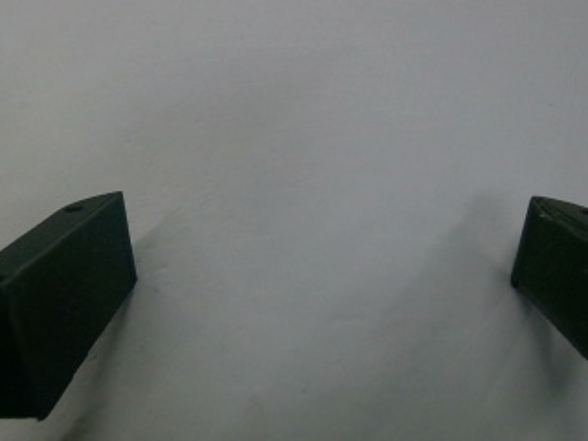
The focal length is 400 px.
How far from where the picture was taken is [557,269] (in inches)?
2.95

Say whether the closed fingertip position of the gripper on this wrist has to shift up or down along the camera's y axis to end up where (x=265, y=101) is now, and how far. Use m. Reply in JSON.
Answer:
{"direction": "up", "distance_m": 0.031}

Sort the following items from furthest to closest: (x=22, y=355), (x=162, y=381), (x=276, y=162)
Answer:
(x=276, y=162) → (x=162, y=381) → (x=22, y=355)

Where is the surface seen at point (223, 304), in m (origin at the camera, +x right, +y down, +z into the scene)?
(-0.017, 0.020, 0.095)

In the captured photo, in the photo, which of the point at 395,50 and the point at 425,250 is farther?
the point at 395,50

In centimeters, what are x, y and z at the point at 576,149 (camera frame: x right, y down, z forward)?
(8.4, -2.1, 11.6)

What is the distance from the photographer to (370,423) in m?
0.09

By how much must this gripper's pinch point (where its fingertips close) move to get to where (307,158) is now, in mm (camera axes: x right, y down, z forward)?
(-2, -13, 6)

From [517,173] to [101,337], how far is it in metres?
0.12

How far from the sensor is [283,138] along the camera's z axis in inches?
4.56

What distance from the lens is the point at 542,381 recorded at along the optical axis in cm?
8.9

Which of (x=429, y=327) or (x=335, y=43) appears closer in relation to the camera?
(x=429, y=327)

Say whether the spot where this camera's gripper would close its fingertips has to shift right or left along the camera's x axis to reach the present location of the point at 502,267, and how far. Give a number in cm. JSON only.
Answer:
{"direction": "right", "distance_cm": 4.7}

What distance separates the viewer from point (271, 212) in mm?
106

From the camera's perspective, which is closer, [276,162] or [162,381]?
[162,381]

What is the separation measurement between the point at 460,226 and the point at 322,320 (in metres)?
0.04

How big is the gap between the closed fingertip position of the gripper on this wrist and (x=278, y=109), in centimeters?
3.3

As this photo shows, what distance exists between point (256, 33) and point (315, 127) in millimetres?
43

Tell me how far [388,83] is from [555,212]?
0.221ft

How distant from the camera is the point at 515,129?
0.12m

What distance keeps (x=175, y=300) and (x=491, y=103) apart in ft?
0.36

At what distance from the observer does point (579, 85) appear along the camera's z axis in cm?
12.5

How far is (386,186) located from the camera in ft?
0.36

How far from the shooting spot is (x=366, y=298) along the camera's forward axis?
97mm

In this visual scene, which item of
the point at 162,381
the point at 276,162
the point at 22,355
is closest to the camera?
the point at 22,355

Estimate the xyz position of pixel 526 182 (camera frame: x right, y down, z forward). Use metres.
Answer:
(0.066, -0.011, 0.112)

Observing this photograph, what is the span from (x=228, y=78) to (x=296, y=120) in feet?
0.09
